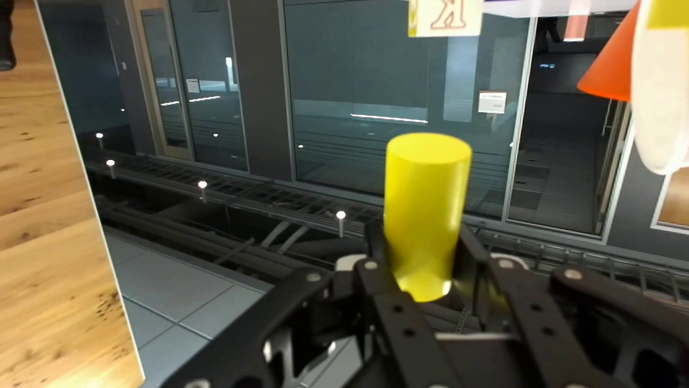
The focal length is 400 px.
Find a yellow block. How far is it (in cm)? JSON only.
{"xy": [428, 189], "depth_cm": 13.2}
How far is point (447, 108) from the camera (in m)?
3.487
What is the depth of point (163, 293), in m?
3.086
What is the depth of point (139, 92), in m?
4.504
